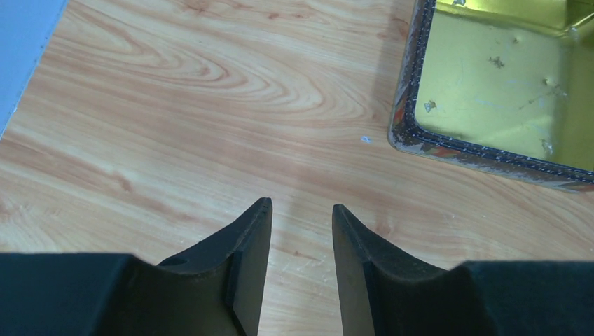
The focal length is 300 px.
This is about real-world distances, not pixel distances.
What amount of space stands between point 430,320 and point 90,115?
0.293 metres

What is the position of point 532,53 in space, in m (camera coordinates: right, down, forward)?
(0.200, -0.102, 0.259)

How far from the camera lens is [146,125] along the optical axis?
0.818 ft

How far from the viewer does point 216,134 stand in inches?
9.80

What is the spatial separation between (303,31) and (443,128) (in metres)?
0.145

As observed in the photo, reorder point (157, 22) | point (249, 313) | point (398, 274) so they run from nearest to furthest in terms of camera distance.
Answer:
point (398, 274), point (249, 313), point (157, 22)

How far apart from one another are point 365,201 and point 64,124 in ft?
0.840

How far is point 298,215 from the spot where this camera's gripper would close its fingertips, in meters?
0.093

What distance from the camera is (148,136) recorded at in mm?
248

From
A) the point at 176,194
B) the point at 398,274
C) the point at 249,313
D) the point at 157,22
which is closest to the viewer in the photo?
the point at 398,274

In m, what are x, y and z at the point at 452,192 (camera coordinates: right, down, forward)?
(0.122, 0.017, 0.244)

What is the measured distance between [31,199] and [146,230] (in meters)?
0.097

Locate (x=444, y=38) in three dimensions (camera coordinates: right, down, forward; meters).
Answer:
(0.123, -0.115, 0.260)

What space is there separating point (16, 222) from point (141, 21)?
19.3 centimetres

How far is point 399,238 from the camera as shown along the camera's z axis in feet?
0.783

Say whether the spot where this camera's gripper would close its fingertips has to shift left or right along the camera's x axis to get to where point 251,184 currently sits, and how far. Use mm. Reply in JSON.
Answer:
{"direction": "left", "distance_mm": 40}

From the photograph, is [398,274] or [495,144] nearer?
[398,274]

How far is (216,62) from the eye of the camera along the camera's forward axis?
25.8 cm

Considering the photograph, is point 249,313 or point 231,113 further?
point 231,113

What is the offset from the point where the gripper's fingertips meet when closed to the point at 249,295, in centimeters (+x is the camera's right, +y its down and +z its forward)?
(-1.6, 2.0, -5.6)

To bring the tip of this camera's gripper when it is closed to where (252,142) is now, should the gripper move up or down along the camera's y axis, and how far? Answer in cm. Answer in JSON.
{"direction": "up", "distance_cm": 4.2}

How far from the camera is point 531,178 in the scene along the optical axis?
23.5 cm

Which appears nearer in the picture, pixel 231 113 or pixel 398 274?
pixel 398 274

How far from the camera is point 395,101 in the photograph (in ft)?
0.808

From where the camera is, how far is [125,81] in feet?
0.835

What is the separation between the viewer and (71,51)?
258mm

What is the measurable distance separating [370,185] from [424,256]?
2.73 inches
